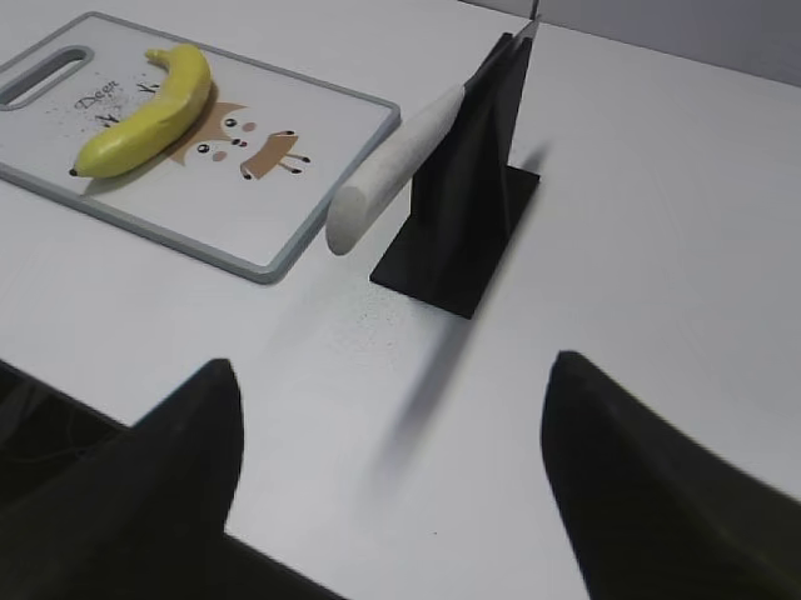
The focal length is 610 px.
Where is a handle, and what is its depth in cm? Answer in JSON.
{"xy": [379, 178], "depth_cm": 27.7}
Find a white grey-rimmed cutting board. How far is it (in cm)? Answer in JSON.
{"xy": [238, 194], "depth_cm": 48.3}
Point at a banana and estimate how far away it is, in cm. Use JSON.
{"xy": [134, 140], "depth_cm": 48.1}
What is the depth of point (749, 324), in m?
0.42
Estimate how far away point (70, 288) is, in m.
0.43
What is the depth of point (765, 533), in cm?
6.7
